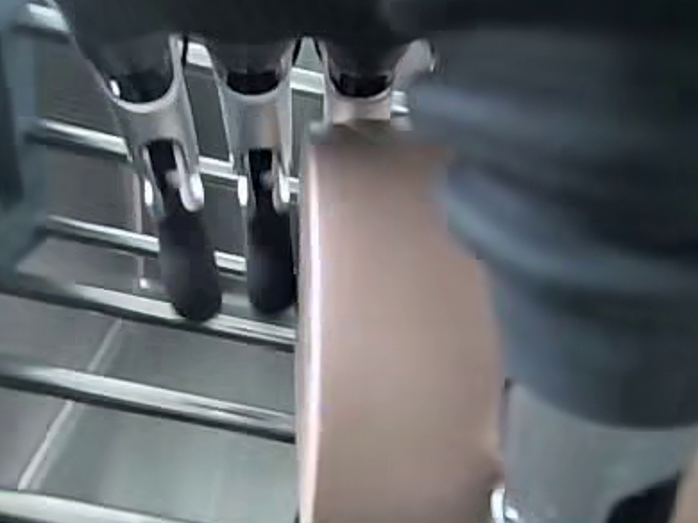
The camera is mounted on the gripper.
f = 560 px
Between the surface at (339, 359) and the surface at (509, 196), the one that lies farther from the camera is the surface at (339, 359).
As far as I can tell, the surface at (383, 128) is 12.1 cm from the camera.
The actual distance between the surface at (339, 359) and the surface at (441, 20) is close to 6.4 cm.
